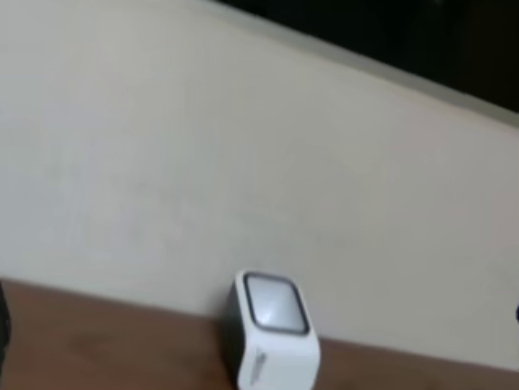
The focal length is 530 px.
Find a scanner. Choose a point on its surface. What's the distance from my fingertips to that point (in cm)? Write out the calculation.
Where the fingertips would meet: at (254, 306), depth ~ 9.5 cm
Scanner: at (273, 327), depth ~ 56.5 cm
Forward = object depth - fingertip depth = 56.5 - 9.5 = 47.0 cm
Right of the fingertips ~ 1.5 cm
Down from the fingertips ~ 18.9 cm
Straight-line distance = sqrt(forward**2 + right**2 + down**2) = sqrt(47.0**2 + 1.5**2 + 18.9**2) = 50.7 cm
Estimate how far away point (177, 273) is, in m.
0.66
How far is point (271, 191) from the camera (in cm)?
67.2
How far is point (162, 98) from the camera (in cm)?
61.9
